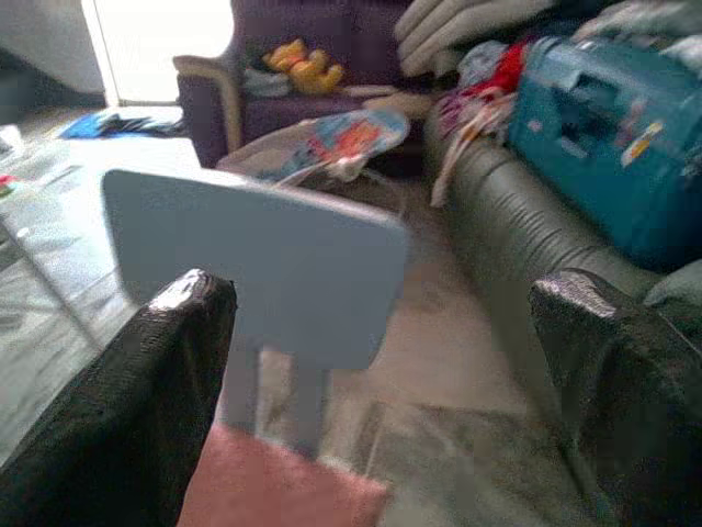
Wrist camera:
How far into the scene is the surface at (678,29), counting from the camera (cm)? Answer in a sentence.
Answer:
The estimated depth of the surface at (678,29) from the camera is 81.1 centimetres.
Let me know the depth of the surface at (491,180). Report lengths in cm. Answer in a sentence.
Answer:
In this image, the depth of the surface at (491,180) is roughly 101.4 centimetres.
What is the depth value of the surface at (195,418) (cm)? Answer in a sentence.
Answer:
The scene depth at the surface at (195,418) is 7.5 centimetres.
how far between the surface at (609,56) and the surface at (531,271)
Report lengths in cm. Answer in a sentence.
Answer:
The Euclidean distance from the surface at (609,56) to the surface at (531,271) measures 40.8 centimetres.
